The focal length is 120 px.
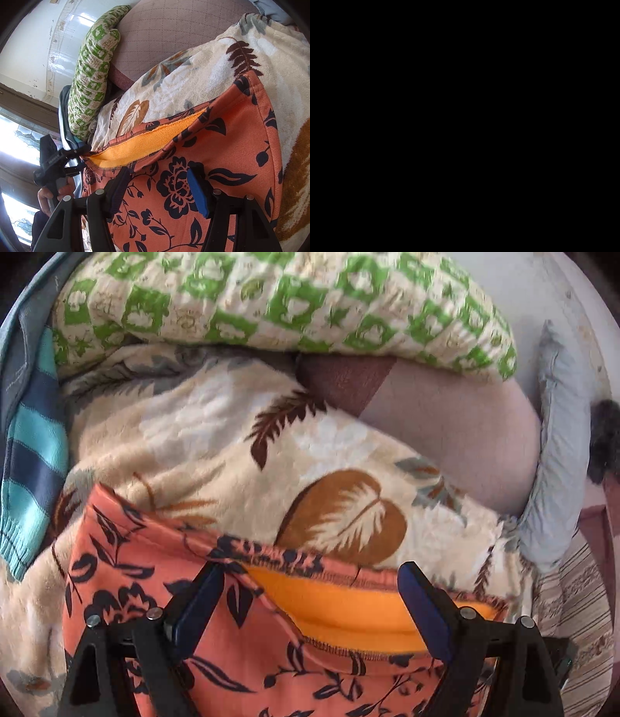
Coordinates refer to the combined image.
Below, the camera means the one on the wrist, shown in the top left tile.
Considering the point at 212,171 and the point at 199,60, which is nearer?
the point at 212,171

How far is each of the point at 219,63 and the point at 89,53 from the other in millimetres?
321

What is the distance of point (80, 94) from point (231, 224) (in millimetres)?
486

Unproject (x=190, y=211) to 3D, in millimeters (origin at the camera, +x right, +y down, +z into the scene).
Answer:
(36, 82, 109)

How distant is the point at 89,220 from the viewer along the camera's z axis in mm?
48

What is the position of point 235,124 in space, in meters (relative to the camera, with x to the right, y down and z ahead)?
(0.074, -0.011, 0.095)

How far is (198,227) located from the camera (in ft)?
0.311

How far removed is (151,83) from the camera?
0.940ft

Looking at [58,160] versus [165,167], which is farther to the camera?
[58,160]

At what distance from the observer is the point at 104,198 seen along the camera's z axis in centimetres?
7.1

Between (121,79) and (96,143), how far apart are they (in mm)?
255

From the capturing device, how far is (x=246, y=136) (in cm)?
8.6

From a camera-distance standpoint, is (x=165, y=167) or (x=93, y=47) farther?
(x=93, y=47)

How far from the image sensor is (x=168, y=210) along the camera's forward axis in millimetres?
128

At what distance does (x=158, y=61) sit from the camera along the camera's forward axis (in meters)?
0.293

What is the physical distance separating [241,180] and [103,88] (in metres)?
0.433

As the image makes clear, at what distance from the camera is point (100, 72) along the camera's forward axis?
0.971 ft

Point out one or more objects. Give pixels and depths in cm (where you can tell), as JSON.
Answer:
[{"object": "cream leaf-print blanket", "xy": [193, 77], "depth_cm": 18.7}, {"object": "window", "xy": [15, 140]}, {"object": "green-and-cream patterned pillow", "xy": [91, 68], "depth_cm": 27.0}, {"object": "brown quilted cushion", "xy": [164, 29]}]
